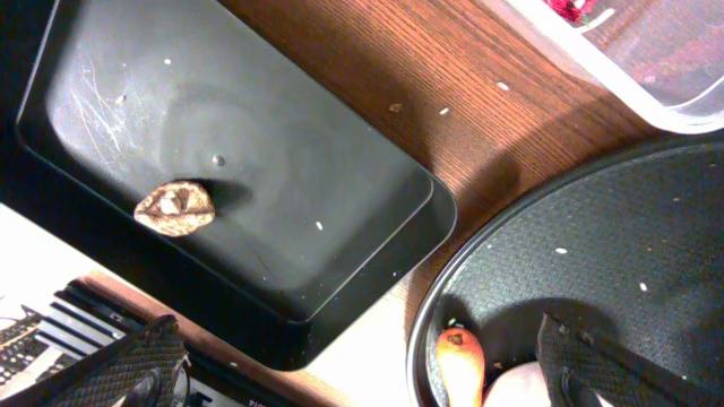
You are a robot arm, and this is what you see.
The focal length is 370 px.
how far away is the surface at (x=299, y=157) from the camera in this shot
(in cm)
Measured from the camera, the surface at (x=299, y=157) is 23.8 cm away.
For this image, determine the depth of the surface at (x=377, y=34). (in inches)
From where the picture was taken, the surface at (x=377, y=34) is about 8.1 in away.
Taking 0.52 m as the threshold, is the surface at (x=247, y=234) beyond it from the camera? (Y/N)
N
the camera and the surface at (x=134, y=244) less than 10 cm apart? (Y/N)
N
